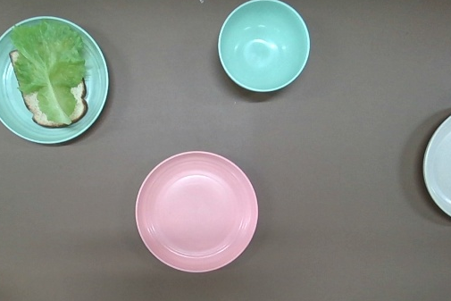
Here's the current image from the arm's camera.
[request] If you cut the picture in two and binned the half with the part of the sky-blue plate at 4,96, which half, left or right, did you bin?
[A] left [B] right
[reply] A
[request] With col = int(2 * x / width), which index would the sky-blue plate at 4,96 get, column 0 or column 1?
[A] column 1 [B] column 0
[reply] B
